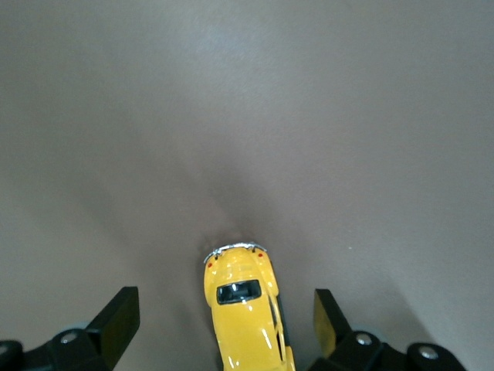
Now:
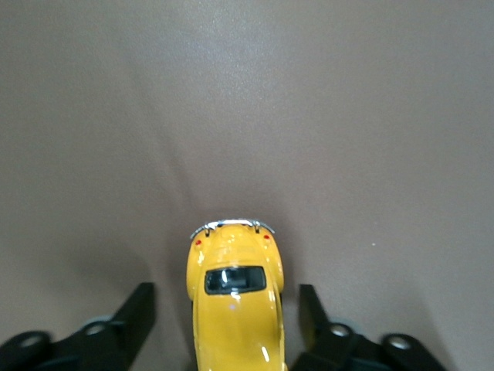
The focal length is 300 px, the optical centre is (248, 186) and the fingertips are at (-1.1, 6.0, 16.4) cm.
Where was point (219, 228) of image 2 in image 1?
[224, 252]
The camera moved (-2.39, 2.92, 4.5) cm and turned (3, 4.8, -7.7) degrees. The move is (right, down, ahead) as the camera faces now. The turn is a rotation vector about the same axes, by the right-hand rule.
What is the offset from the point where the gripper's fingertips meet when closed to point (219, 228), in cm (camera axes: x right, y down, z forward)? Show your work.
Match in image 1: (224, 252)
Lens distortion: small
Without the rotation = (224, 252) rotated by (-3, -4.8, 7.7) degrees = (188, 264)
Shift in y = 264 - 228 = 36 px
Pixels from centre = 264 - 186 = 78 px
Depth = (focal length * move down - pixels from centre * move ahead) / shift = (300 * 2.92 - 78 * 4.5) / 36 = (876 - 351) / 36 = 525 / 36 = 14.6 cm
Right of the camera = (x - centre x) * depth / focal length = (219 - 248) * 14.6 / 300 = -1.4 cm
Down from the camera = (y - centre y) * depth / focal length = (228 - 186) * 14.6 / 300 = 2.0 cm
From the fingertips = (right, down, depth) - fingertips = (-1.4, 2.0, 14.6) - (-1.1, 6.0, 16.4) = (-0.3, -4.0, -1.8) cm
Between the fingers? no
